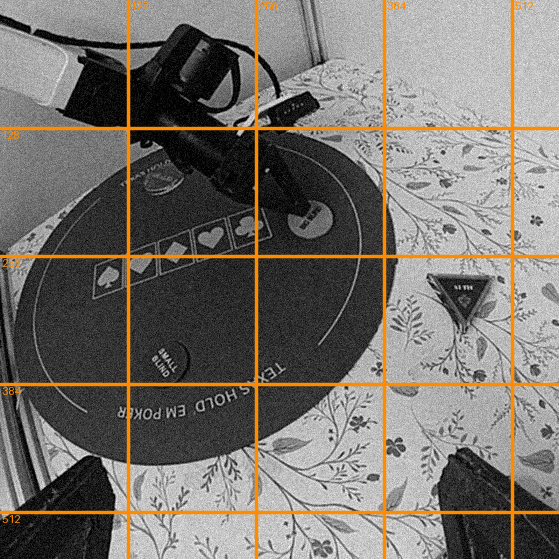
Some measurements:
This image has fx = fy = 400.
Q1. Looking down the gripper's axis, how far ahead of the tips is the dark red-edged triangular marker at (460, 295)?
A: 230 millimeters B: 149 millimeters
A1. A

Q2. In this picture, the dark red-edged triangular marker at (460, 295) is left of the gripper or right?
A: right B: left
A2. A

